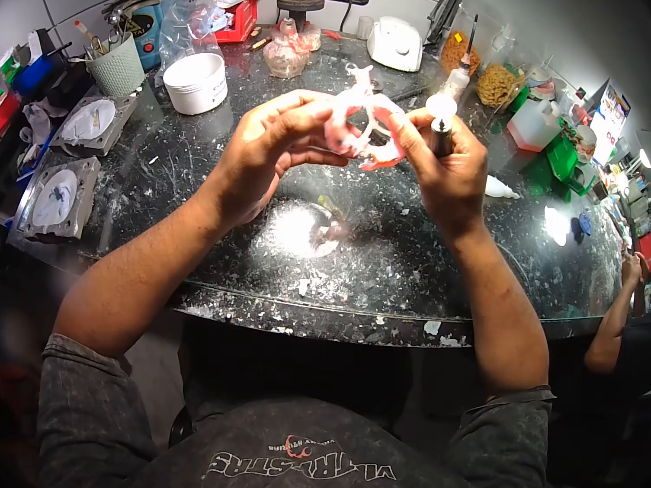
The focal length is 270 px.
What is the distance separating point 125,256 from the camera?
0.596ft

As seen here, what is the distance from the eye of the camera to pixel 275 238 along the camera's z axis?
11.03 inches

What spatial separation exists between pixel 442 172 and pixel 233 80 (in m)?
0.365

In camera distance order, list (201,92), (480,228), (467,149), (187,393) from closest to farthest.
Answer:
(467,149), (480,228), (201,92), (187,393)

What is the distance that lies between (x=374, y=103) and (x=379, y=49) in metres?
0.331

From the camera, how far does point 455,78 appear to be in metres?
0.363

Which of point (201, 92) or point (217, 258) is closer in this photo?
point (217, 258)

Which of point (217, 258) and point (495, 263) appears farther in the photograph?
point (217, 258)

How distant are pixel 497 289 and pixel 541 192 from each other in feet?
1.141

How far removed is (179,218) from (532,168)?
2.030ft

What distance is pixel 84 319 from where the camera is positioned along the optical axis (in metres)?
0.157

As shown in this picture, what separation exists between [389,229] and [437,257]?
0.229 ft

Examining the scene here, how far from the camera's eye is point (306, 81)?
37.9 cm

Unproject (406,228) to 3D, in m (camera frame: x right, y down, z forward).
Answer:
(0.098, -0.019, 0.310)

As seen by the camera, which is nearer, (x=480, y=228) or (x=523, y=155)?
(x=480, y=228)

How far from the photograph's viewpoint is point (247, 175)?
0.579 feet

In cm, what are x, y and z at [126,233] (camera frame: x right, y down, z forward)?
(-23.4, -1.1, 25.2)

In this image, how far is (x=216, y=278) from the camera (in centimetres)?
25.6

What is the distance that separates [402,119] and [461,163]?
63 millimetres

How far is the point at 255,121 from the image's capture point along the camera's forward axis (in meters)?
0.189

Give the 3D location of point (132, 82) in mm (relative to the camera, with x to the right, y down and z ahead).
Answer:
(-333, -288, 311)

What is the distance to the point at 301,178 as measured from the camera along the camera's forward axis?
1.023 ft

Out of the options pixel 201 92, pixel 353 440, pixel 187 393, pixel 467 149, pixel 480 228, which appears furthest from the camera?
pixel 187 393
